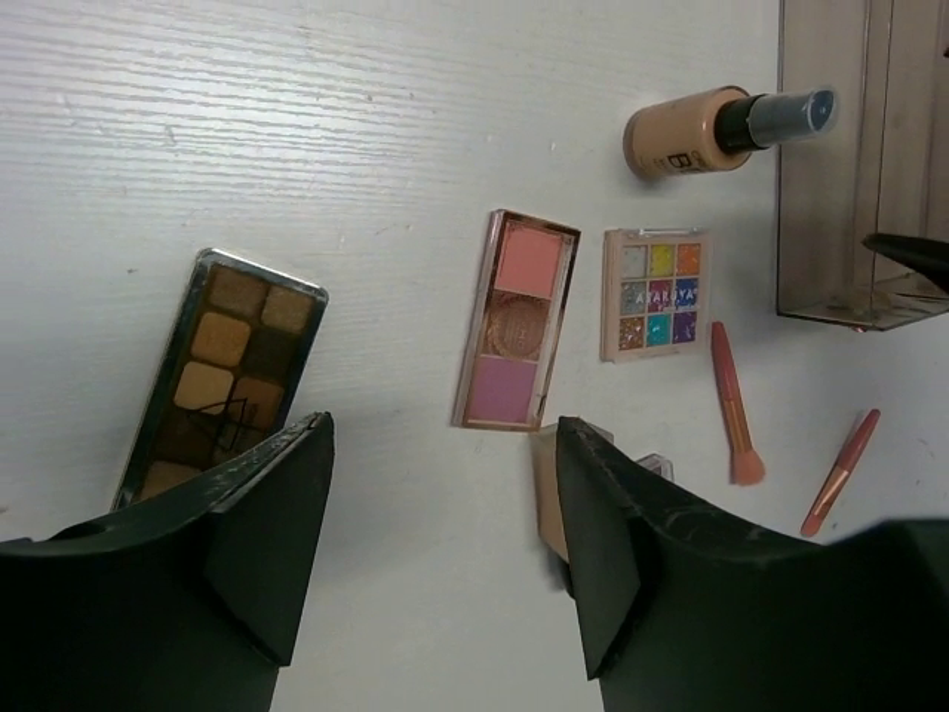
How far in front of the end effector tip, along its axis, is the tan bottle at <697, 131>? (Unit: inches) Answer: 6.3 in
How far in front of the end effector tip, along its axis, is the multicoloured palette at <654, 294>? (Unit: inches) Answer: 5.8 in
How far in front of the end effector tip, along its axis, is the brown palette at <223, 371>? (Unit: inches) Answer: 2.4 in
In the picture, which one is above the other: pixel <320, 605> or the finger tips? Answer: The finger tips
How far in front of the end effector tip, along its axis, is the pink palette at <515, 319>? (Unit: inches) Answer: 4.4 in
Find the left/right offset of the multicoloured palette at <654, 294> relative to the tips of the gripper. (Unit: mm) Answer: 108 mm to the right
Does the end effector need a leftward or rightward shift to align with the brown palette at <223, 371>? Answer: Left
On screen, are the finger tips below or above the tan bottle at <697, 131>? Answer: Below
